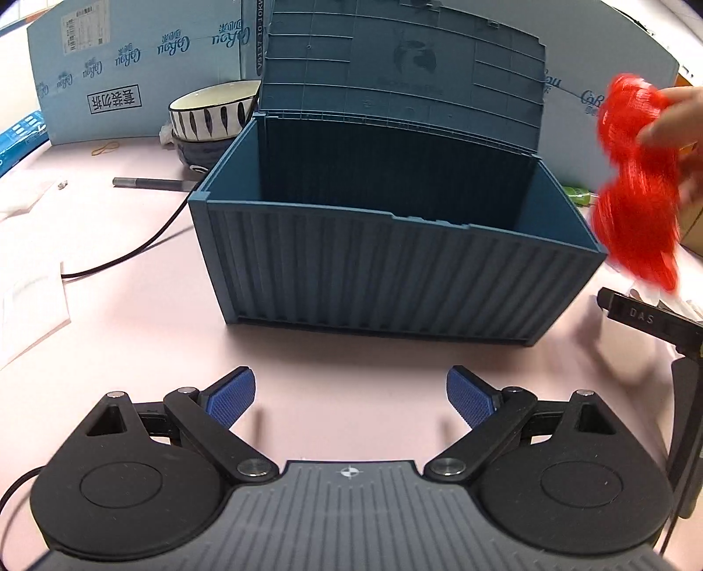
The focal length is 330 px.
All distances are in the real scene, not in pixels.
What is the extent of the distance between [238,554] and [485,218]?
267mm

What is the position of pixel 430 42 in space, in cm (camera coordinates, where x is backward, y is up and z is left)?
(-17.3, 17.5, -5.6)

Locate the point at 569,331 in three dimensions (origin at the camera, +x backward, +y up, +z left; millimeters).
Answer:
(-219, -29, -176)

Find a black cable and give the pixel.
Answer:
(133,252)

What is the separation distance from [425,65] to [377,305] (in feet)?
0.55

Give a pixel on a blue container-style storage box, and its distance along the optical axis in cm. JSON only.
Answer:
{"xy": [396, 272], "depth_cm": 15.9}

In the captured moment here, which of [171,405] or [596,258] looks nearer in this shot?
[171,405]

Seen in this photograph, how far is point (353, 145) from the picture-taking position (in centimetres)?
21.1

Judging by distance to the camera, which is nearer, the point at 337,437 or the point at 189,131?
the point at 337,437

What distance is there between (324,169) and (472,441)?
8.16 inches

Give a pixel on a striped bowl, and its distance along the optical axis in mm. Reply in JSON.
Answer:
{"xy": [211, 112], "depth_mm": 234}

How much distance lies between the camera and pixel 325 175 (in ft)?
0.75

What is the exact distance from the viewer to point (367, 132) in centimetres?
20.3

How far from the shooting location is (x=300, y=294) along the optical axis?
0.572 ft

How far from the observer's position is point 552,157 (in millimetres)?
331

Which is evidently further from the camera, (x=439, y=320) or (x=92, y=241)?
(x=92, y=241)

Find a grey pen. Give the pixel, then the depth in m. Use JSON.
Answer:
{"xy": [150, 183], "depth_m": 0.284}

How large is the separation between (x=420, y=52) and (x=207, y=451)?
24.5cm

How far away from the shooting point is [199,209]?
13.0 cm

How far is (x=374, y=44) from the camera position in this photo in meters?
0.17

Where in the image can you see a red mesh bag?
[637,185]

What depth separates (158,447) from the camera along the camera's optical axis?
0.06 m
